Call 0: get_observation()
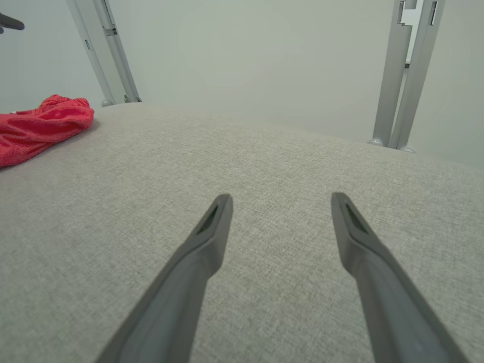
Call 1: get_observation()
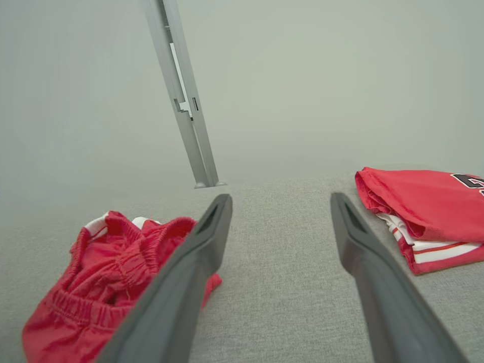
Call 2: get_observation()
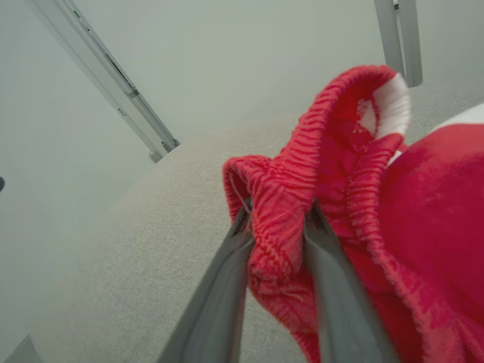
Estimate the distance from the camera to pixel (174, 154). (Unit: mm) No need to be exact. The distance from the camera to pixel (174, 154) is 607 mm.
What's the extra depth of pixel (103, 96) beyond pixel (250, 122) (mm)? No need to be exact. The range offset of pixel (103, 96) beyond pixel (250, 122) is 576 mm.
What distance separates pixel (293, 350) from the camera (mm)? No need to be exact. The camera sees pixel (293, 350) at a depth of 160 mm.
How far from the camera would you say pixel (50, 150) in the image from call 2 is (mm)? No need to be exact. As far as I can tell, pixel (50, 150) in the image from call 2 is 959 mm from the camera.
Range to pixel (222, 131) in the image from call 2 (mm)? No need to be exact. The range from the camera to pixel (222, 131) in the image from call 2 is 556 mm.
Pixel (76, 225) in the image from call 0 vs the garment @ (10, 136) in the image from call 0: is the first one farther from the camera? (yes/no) no
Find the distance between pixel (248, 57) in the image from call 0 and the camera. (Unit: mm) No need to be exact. Looking through the camera, pixel (248, 57) in the image from call 0 is about 668 mm away.
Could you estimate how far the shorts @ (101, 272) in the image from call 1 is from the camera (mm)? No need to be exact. The z-distance from the camera to the shorts @ (101, 272) in the image from call 1 is 207 mm.
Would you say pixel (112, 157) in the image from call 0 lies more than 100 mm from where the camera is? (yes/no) yes
